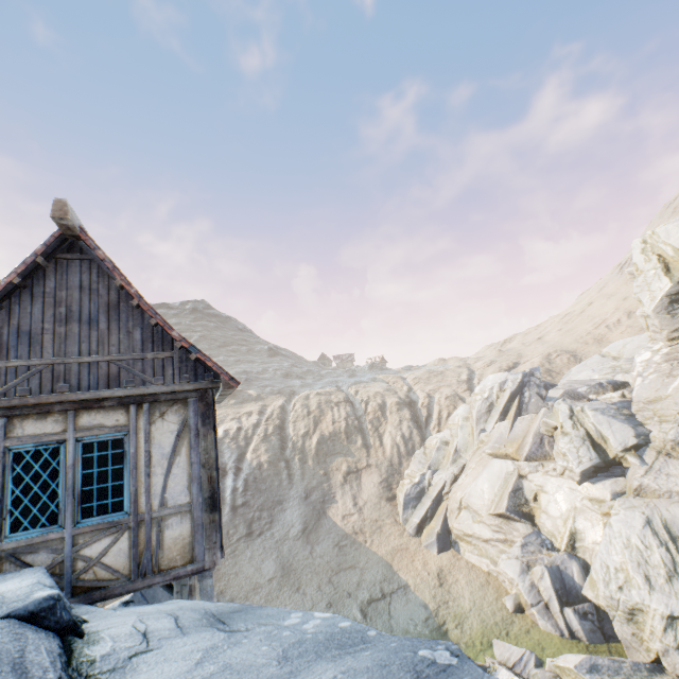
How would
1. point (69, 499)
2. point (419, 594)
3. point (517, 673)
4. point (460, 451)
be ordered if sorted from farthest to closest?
point (460, 451) → point (419, 594) → point (517, 673) → point (69, 499)

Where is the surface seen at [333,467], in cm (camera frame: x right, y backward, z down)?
(-58, -3381, 1273)

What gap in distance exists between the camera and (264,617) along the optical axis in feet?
13.7

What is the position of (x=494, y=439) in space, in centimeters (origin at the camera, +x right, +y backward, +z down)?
(1231, -2689, 794)

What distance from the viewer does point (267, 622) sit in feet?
13.3

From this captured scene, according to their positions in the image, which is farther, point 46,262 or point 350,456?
point 350,456

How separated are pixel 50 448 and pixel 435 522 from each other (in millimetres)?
25219

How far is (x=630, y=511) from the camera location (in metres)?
16.9

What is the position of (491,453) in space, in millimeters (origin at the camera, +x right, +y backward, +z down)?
(11680, -26047, 8750)

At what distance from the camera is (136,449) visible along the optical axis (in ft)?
18.7

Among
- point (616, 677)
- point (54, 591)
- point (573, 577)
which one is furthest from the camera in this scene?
point (573, 577)

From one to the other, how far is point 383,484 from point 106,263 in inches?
1172

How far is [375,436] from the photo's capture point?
38.0 metres

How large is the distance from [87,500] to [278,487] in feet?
91.8

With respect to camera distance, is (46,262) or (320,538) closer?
(46,262)

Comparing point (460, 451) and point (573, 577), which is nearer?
point (573, 577)

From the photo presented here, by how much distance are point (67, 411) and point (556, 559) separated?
2244cm

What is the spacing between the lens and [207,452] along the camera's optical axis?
6098mm

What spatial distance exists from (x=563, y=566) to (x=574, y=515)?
2992mm

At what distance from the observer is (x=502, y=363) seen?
166 ft

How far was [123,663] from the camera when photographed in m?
3.46

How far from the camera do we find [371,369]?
259 feet

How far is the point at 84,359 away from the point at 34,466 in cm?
173
